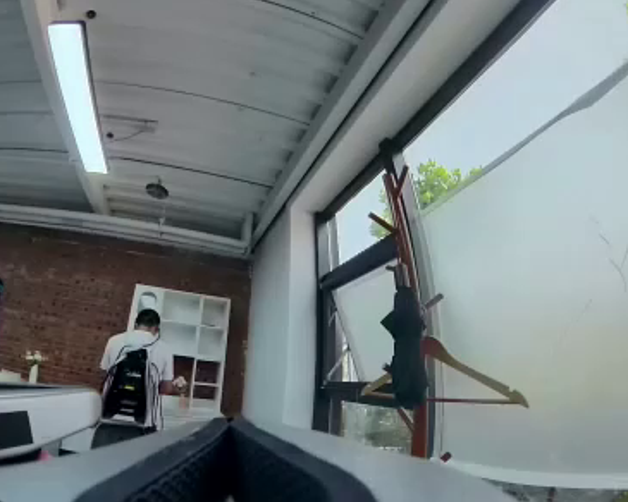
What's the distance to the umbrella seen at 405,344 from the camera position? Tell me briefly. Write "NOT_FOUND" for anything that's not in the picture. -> The distance between the lens and the umbrella seen at 405,344 is 1.8 ft.
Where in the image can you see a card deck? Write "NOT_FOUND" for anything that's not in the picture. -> NOT_FOUND
